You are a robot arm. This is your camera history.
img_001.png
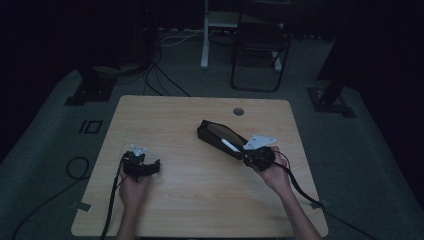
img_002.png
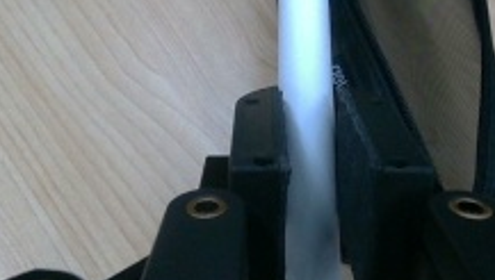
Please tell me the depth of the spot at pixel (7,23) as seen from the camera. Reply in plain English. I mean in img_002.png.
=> I'd say 0.241 m.
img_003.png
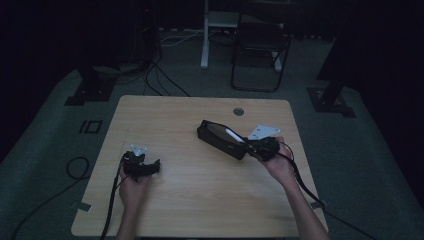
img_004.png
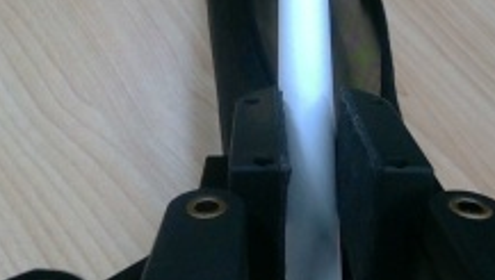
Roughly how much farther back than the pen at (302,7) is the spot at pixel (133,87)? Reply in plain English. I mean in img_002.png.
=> Around 0.119 m, I think.
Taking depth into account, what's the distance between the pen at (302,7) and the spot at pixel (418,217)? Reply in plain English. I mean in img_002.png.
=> The distance is about 0.061 m.
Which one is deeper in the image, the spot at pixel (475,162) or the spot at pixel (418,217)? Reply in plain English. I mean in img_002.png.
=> The spot at pixel (475,162) is further away.
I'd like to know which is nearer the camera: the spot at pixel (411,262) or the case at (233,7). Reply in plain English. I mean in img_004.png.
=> The closer one is the spot at pixel (411,262).
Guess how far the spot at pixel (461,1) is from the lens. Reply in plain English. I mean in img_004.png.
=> It's roughly 0.348 m from the lens.
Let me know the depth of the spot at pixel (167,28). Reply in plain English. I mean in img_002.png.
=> I'd say 0.254 m.
